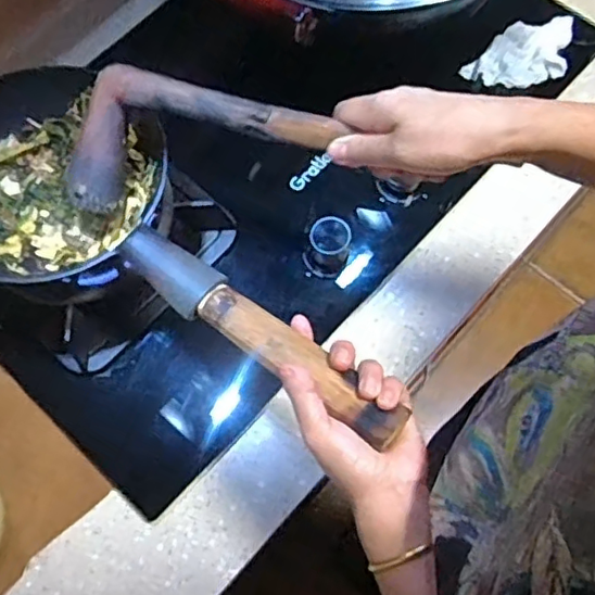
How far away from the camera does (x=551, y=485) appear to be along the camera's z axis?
1.029ft

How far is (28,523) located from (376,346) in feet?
1.240

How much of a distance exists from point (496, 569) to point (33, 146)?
0.542m

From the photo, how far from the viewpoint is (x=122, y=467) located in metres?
0.623

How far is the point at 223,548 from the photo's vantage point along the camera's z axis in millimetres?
597

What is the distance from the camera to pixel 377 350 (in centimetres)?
66.2

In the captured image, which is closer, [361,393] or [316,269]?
[361,393]

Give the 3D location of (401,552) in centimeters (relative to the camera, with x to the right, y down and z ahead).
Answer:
(6.8, 16.8, 42.1)

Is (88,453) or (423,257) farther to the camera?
(423,257)

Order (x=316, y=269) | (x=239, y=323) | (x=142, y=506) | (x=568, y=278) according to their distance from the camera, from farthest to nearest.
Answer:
(x=568, y=278)
(x=316, y=269)
(x=142, y=506)
(x=239, y=323)

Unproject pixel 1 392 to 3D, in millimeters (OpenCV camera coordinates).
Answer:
(-300, 97, 652)

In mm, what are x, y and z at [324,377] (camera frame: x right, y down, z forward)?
(19, 58, 465)

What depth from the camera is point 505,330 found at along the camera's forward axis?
149.0 cm

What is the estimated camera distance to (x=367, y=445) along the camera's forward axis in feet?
1.470

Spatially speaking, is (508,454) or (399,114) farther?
(399,114)

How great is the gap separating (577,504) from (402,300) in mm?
400

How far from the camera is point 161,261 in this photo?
0.525m

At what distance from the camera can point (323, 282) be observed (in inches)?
26.99

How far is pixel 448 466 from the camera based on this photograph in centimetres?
40.5

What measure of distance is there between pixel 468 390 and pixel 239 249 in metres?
0.911

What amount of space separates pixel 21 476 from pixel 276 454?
247 mm

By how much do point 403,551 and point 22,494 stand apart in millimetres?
386

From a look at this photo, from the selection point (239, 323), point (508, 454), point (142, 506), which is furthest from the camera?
point (142, 506)
